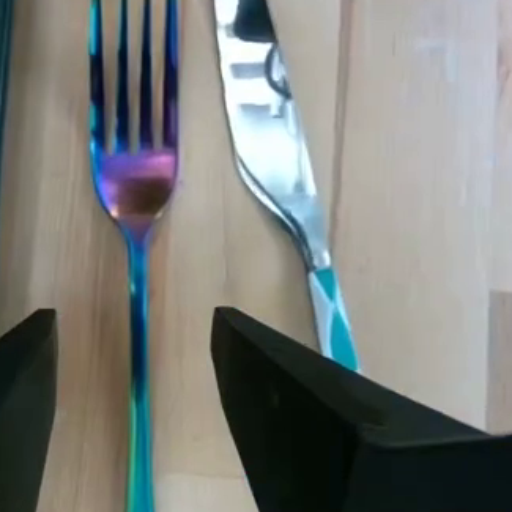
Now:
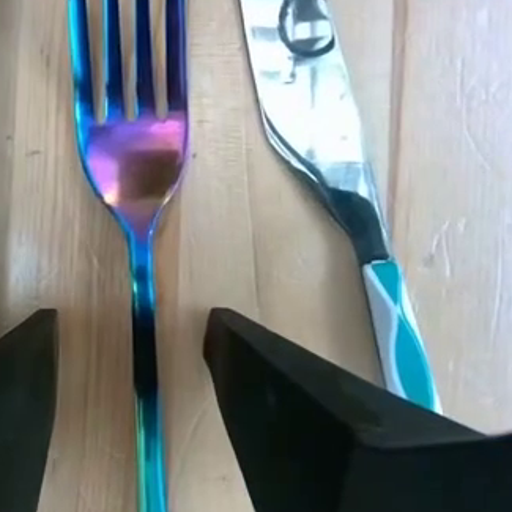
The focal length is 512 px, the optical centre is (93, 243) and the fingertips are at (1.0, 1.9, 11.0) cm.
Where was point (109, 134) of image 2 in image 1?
[116, 163]
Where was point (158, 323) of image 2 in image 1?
[149, 313]
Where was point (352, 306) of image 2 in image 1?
[299, 303]
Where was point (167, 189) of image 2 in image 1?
[160, 207]
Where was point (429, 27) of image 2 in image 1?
[363, 96]
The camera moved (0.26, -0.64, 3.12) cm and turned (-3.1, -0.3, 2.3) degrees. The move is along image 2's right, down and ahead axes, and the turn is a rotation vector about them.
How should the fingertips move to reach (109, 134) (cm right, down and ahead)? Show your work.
In image 1: (116, 163)
Lens distortion: small
Corrected for the turn = (116, 163) rotated by (3.1, 0.3, -2.3) degrees = (115, 133)
Parallax in x = 115 − 109 = 6 px, too small to triangulate
Estimated depth ≈ 11.0 cm
Right of the camera = (x − centre x) × depth / focal length = (109 − 93) × 11.0 / 512 = 0.3 cm
Down from the camera = (y − centre y) × depth / focal length = (134 − 243) × 11.0 / 512 = -2.3 cm
Offset = (right, down, depth) − fingertips = (0.3, -2.3, 11.0) − (1.0, 1.9, 11.0) = (-0.7, -4.2, 0.0) cm
Between the fingers? no
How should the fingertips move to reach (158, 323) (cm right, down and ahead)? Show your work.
In image 1: (149, 313)
Lens distortion: small
Corrected for the turn = (149, 313) rotated by (3.1, 0.3, -2.3) degrees = (154, 283)
Parallax in y = 283 − 323 = -40 px
Pixels from centre = 283 − 243 = 40 px
Depth = (focal length × move down − pixels from centre × move ahead) / parallax = (512 × (-0.64) − 40 × 3.12) / (-40) = (-327.68 − 124.8) / (-40) = -452.48 / (-40) = 11.3 cm
Right of the camera = (x − centre x) × depth / focal length = (158 − 93) × 11.3 / 512 = 1.4 cm
Down from the camera = (y − centre y) × depth / focal length = (323 − 243) × 11.3 / 512 = 1.8 cm
Offset = (right, down, depth) − fingertips = (1.4, 1.8, 11.3) − (1.0, 1.9, 11.0) = (0.4, -0.1, 0.3) cm
Between the fingers? yes
